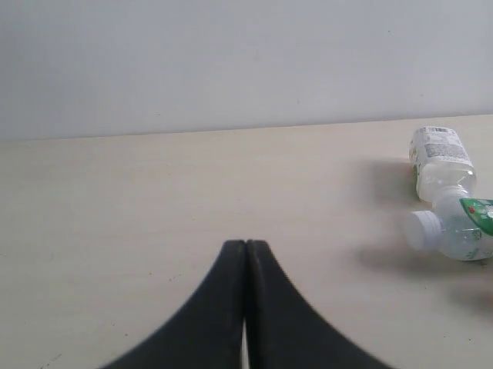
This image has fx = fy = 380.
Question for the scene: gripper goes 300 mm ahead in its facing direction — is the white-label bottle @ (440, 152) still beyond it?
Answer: Yes.
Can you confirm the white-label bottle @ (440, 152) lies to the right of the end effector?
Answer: Yes.
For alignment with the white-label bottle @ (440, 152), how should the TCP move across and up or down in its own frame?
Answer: Right by 246 mm, down by 81 mm.
